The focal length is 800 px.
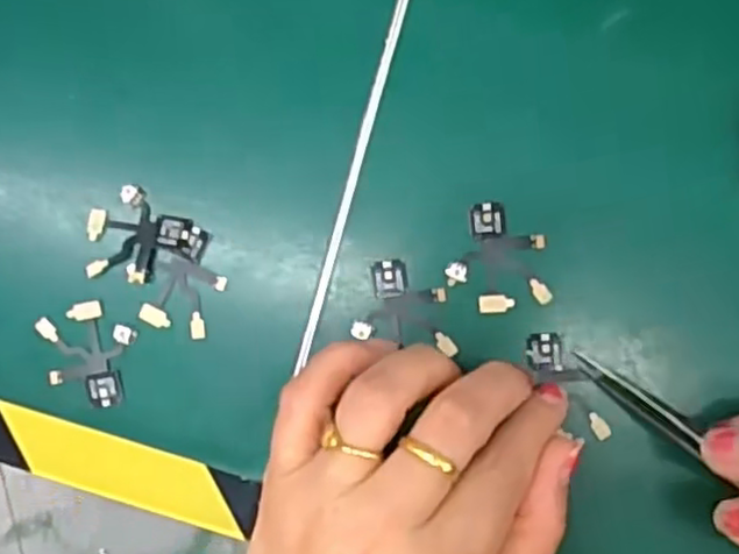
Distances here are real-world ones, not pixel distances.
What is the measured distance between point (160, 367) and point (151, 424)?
0.02 m

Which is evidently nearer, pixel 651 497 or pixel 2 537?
pixel 651 497

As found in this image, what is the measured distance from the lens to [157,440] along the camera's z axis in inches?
10.49

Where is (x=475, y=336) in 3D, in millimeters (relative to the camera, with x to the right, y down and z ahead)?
(34, 19, 261)

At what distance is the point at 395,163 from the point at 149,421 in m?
0.12

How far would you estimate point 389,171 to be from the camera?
0.870 feet

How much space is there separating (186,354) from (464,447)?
10.3 cm

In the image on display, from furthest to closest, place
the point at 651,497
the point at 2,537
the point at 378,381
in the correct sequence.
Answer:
1. the point at 2,537
2. the point at 651,497
3. the point at 378,381

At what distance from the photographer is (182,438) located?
266 mm

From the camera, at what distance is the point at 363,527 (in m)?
0.21

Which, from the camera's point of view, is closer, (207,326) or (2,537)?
(207,326)

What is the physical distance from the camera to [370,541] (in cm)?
20.8

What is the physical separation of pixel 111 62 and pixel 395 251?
1.338 ft

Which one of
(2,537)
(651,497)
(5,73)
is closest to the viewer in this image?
(651,497)

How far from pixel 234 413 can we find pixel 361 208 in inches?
3.22

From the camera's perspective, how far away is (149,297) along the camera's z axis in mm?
269

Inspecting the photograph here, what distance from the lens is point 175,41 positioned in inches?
24.14

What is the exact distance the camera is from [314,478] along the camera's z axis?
0.729 feet

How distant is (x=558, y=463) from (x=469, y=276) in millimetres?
65

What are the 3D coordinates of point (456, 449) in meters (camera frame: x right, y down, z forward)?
(0.023, 0.046, 0.216)

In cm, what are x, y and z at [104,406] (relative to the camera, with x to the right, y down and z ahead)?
(-8.9, 4.4, 26.7)

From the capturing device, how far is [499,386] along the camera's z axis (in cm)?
23.1

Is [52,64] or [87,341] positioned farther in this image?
[52,64]
